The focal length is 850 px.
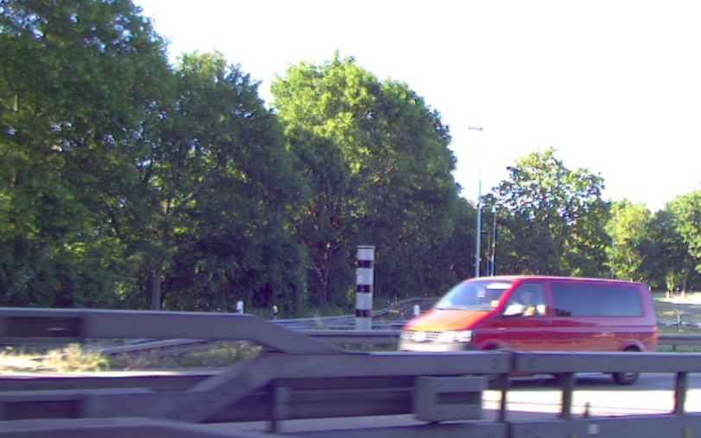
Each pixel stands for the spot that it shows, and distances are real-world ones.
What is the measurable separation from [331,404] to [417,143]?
48.8 metres

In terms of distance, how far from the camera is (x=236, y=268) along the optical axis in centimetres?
3956

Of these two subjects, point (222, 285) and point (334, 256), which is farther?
point (334, 256)

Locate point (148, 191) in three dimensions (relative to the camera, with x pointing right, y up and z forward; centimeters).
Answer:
(-787, 103, 3296)

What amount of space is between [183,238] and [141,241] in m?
5.02

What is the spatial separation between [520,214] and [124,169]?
47.5 metres

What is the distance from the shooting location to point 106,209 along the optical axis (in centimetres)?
3762

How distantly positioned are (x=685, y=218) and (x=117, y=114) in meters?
57.7

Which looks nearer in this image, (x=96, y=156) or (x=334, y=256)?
(x=96, y=156)

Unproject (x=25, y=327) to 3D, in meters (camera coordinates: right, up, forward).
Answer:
(-1.88, -0.60, 4.81)

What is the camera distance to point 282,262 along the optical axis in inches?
1744

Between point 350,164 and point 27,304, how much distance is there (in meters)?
45.7

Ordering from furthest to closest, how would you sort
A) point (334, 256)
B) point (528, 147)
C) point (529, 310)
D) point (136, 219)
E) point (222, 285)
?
point (528, 147), point (334, 256), point (222, 285), point (136, 219), point (529, 310)

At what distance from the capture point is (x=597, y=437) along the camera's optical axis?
270 inches

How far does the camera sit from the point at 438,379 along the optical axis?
602 cm

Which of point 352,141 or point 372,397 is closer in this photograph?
point 372,397

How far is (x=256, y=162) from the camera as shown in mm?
37998

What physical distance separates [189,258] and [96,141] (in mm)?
11490

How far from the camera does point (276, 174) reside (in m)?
38.4

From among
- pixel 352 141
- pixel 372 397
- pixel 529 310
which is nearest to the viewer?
pixel 372 397

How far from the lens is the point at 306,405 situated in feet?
19.2

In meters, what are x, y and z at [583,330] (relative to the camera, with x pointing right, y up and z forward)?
(4.19, -1.94, 15.27)

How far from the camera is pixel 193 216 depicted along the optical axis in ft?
117
